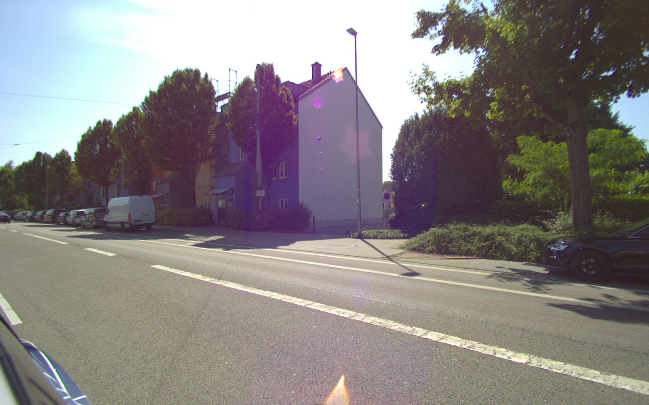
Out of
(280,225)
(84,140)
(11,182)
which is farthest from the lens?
(11,182)

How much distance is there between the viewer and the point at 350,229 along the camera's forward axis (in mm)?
28850

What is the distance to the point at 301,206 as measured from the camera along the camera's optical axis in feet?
79.0

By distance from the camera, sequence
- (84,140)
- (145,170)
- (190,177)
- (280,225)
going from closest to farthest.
(280,225) < (190,177) < (145,170) < (84,140)

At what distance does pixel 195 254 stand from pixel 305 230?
43.0ft

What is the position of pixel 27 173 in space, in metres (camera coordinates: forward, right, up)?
(60.72, -52.61, 4.82)

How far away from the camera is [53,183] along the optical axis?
55.1m

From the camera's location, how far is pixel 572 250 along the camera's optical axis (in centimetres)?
735

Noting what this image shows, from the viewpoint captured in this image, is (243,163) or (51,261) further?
(243,163)

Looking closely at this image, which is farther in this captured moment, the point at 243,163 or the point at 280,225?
the point at 243,163

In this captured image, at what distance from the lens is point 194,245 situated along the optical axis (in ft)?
49.9

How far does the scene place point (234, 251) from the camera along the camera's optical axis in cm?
1257

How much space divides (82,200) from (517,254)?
5921 centimetres

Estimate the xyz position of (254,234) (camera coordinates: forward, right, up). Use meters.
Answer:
(20.59, -3.97, -1.99)

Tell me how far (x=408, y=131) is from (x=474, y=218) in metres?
5.28

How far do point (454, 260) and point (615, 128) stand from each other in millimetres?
7963

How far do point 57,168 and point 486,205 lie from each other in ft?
209

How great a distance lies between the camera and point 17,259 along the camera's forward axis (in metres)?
10.3

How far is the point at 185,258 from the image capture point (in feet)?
33.9

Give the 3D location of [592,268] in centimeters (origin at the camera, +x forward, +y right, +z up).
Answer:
(707, 572, -137)

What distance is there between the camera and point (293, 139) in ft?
82.0

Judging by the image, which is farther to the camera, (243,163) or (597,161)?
(243,163)

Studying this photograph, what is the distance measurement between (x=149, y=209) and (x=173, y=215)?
11.5 ft
